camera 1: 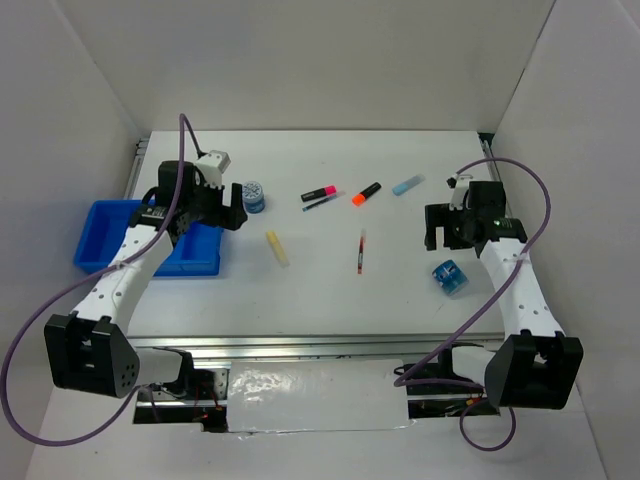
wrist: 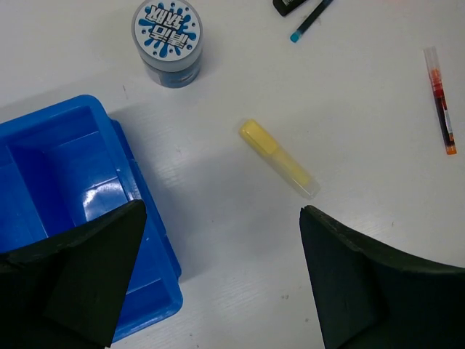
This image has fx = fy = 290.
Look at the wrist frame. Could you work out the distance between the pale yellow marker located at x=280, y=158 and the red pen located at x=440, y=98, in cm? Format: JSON {"estimate_cm": 23.0}
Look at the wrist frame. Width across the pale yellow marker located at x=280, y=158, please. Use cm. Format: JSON {"estimate_cm": 2.5}
